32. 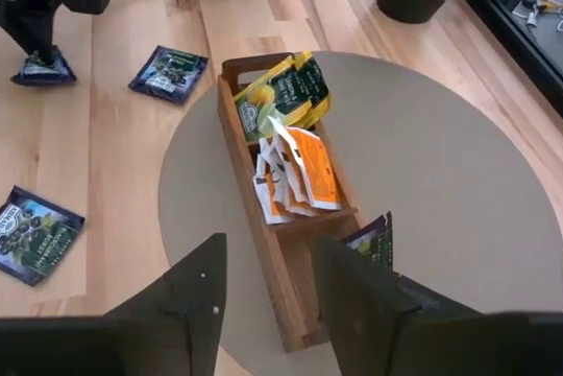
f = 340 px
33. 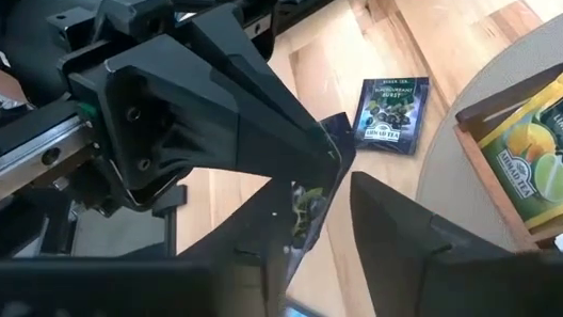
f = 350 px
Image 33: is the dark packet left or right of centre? Right
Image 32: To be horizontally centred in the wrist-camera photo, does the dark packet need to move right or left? Right
